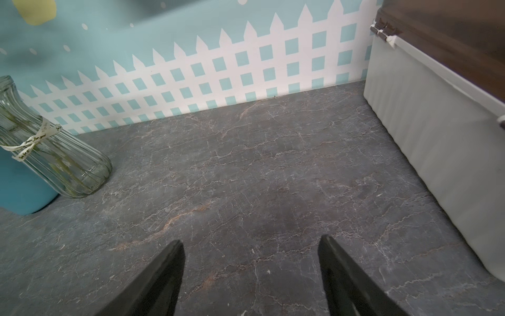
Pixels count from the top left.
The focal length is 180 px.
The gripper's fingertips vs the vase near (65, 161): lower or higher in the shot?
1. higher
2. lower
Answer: 2.
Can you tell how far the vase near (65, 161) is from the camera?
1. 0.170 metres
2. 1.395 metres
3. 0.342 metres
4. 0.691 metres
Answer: 3.
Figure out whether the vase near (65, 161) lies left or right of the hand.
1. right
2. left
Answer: 2.
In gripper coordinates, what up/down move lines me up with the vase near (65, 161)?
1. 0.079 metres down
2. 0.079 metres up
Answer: 1.
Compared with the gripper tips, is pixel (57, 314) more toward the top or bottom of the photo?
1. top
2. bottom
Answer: 2.
